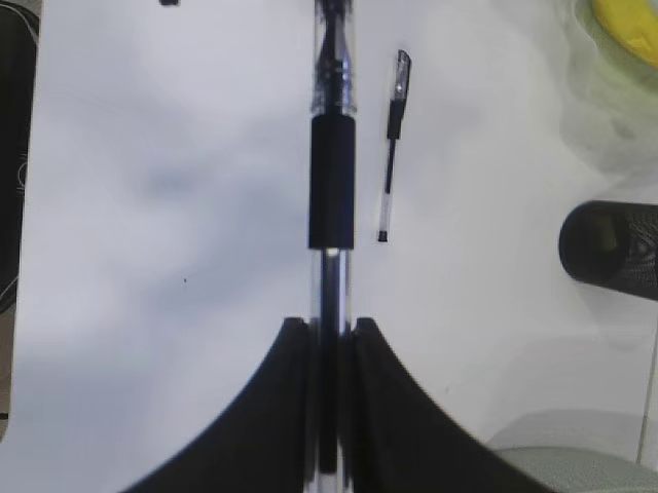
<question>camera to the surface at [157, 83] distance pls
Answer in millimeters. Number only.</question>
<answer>344</answer>
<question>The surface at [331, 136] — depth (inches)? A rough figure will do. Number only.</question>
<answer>4</answer>
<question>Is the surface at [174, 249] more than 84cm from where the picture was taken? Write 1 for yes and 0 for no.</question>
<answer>0</answer>
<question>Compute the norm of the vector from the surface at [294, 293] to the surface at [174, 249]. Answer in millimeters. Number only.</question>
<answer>95</answer>
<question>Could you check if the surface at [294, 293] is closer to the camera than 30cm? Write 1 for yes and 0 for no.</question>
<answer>0</answer>
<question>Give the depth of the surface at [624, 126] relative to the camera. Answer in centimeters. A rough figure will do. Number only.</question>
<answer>48</answer>
